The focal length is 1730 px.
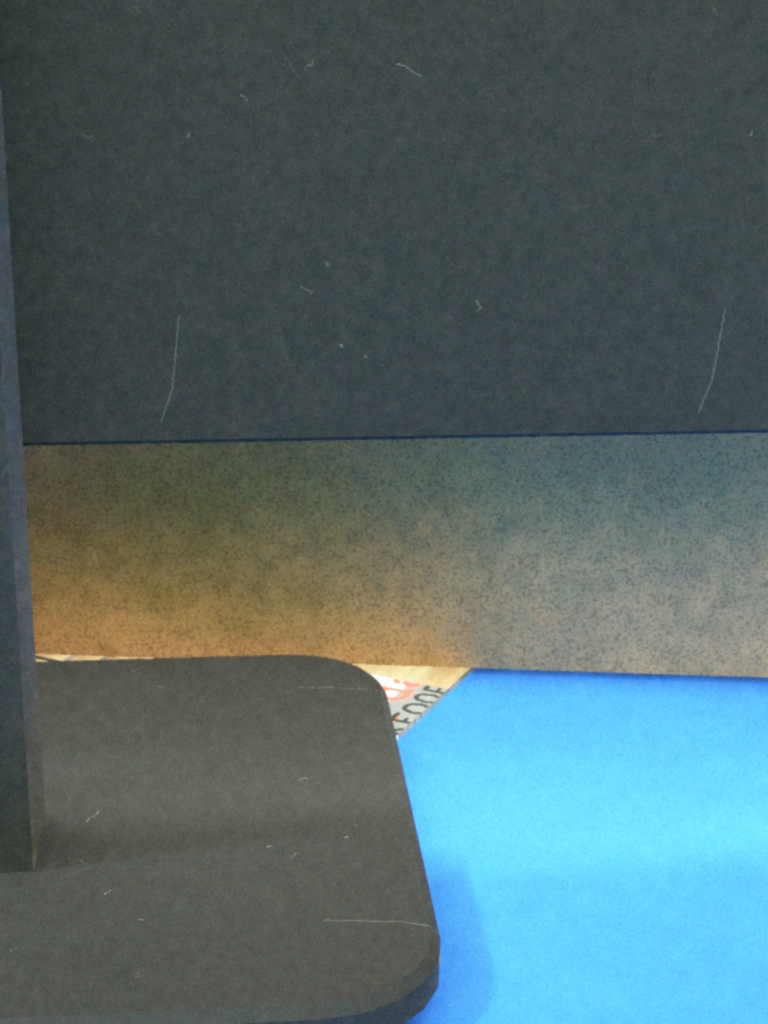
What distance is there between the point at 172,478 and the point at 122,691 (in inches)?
2.53

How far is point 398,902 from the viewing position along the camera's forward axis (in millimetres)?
353

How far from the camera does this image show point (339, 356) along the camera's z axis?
362 millimetres

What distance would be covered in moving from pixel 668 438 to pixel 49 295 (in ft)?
0.613

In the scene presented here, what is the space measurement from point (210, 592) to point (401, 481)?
0.064 meters

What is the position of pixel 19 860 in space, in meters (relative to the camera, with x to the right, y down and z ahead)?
(-0.076, 0.073, 0.362)

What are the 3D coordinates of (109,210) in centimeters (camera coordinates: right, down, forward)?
(-5.5, -6.1, 34.9)

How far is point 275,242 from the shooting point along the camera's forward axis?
354mm

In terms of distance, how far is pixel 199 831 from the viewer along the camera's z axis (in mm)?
380

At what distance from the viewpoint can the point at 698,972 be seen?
1.148ft

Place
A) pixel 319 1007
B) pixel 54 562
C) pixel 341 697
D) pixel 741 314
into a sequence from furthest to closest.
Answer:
pixel 54 562
pixel 341 697
pixel 741 314
pixel 319 1007

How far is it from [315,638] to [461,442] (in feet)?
0.234

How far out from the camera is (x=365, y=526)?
1.582 ft

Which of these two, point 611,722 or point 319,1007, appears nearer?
point 319,1007

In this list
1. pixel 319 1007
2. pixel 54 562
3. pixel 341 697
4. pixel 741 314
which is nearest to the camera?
pixel 319 1007

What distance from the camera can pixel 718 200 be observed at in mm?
359

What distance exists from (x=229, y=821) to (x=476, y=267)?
13.3 centimetres

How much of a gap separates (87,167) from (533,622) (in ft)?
0.659

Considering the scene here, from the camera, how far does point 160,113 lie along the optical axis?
1.128 ft

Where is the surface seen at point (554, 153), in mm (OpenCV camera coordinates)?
(35, -73, 353)

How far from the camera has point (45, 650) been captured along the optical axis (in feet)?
1.641

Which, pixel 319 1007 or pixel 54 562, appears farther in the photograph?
pixel 54 562

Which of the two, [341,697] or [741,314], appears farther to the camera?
[341,697]
